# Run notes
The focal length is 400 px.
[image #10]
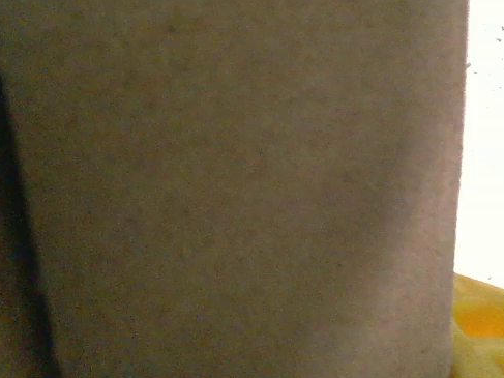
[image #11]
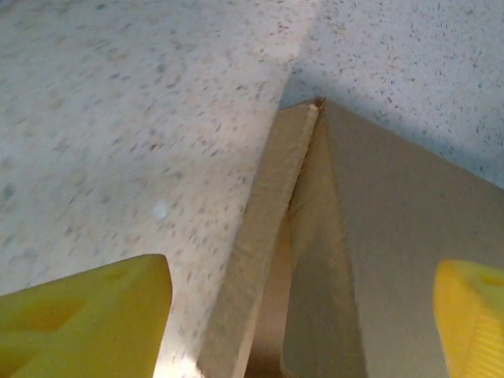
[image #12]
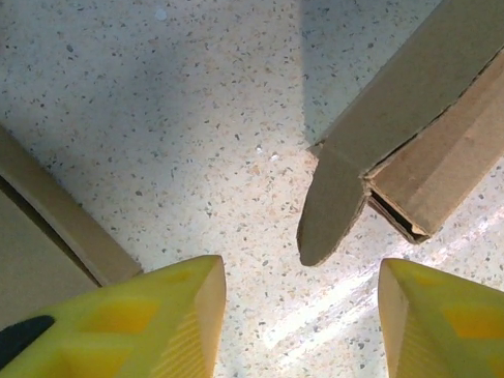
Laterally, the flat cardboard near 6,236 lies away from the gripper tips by 161 millimeters left.
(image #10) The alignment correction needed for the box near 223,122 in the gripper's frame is 9 millimeters left and 52 millimeters up.
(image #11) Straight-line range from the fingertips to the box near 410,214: 110 millimeters.
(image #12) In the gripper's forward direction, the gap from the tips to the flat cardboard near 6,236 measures 97 millimeters.
